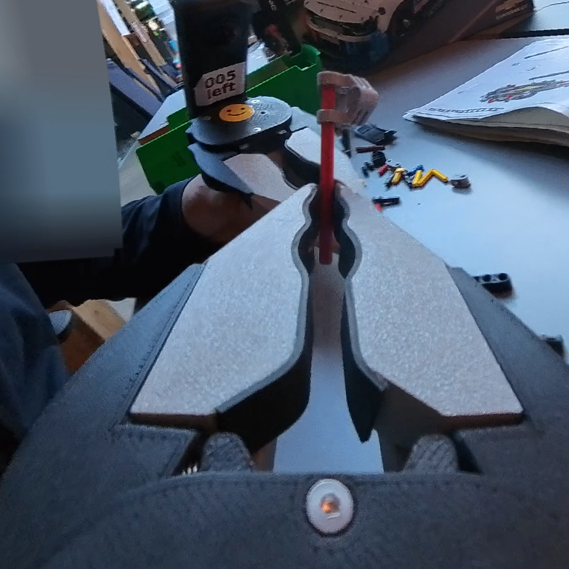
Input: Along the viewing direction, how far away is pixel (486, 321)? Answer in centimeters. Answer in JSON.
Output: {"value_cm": 7.9}
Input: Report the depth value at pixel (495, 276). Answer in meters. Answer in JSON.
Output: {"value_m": 0.210}
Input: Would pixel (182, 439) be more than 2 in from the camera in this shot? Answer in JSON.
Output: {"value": true}
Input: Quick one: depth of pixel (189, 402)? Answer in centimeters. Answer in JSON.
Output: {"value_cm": 7.1}
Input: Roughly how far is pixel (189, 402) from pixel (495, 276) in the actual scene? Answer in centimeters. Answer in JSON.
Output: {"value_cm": 19.1}
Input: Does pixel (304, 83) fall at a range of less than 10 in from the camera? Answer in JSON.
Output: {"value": false}
